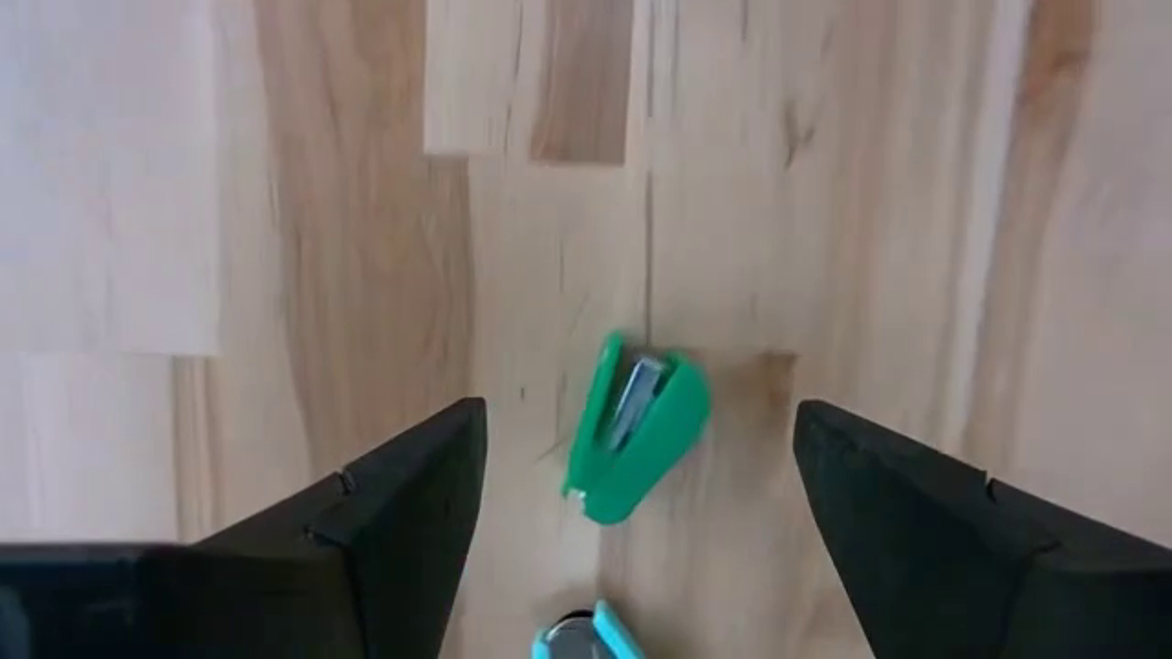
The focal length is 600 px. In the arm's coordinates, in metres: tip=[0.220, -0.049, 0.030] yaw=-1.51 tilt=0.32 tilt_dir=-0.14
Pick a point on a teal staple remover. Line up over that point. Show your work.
Teal staple remover: pixel (649, 401)
Where the gripper would land: (625, 410)
Offset right in the picture ~ 0.006 m
Offset up in the picture ~ 0.003 m
Picture right, in the arm's axes = (cos(yaw), sin(yaw)) = (cos(-1.51), sin(-1.51)) = (0.061, -0.998)
Picture up, in the arm's axes = (-sin(yaw), cos(yaw)) = (0.998, 0.061)
Move = offset right * picture right + offset up * picture up = 0.006 * (0.061, -0.998) + 0.003 * (0.998, 0.061) = (0.003, -0.006) m
Goal = tip + move = (0.220, -0.049) + (0.003, -0.006) = (0.223, -0.055) m
Distance to move = sqrt(0.003**2 + (-0.006)**2) = 0.007 m
Lined up to begin with (within 0.02 m)? 0.007 < 0.02, so yes
